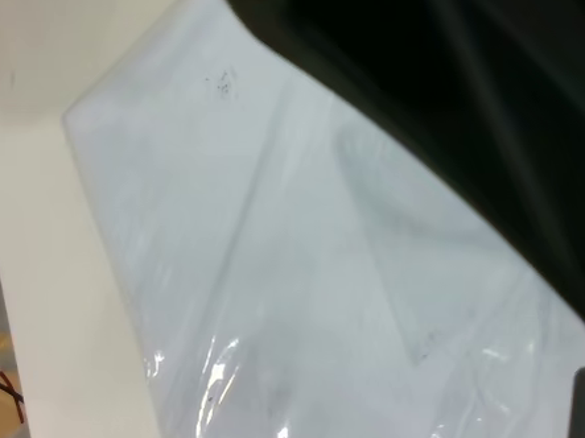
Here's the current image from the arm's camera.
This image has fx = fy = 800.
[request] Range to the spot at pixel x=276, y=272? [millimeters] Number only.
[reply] 295
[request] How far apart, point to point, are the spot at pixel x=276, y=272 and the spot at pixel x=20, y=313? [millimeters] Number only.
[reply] 145
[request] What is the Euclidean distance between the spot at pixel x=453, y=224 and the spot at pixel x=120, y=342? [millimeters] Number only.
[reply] 153
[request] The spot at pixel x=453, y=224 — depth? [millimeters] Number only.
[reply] 256
